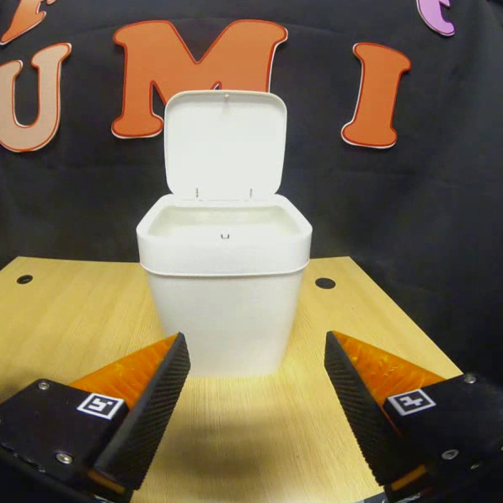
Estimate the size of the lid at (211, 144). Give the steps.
Real size: about 18.7 cm
Edge pixels: (163, 144), (284, 144)
Size in pixels = 284 - 163 = 121 px
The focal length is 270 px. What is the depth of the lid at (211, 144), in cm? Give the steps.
Depth = focal length * real size / size in pixels = 270 * 18.7 / 121 = 41.7 cm
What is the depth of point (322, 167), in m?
0.573
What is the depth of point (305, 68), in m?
0.456
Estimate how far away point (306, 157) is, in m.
0.558
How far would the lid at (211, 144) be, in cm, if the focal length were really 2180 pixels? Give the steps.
Depth = focal length * real size / size in pixels = 2180 * 18.7 / 121 = 336.9 cm
